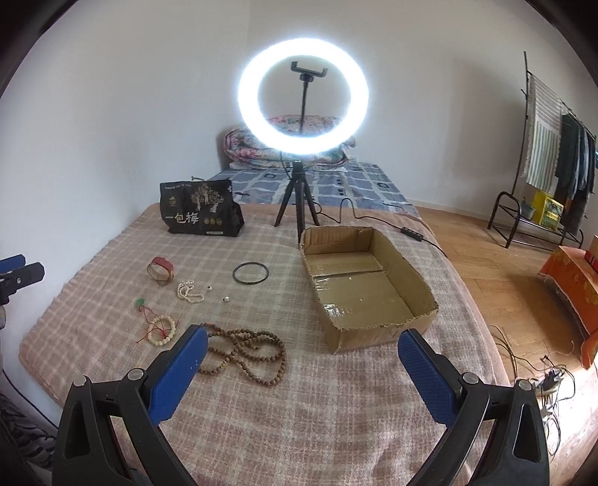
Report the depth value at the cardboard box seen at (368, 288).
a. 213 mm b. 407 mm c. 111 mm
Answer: b
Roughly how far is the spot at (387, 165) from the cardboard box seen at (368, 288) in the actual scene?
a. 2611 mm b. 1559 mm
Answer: b
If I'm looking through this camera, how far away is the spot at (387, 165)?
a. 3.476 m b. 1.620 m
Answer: b
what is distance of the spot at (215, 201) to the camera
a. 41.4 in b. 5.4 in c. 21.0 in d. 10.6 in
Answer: c
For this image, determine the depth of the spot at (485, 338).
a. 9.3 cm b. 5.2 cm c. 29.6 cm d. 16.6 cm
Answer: c
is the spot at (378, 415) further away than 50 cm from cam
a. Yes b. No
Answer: b
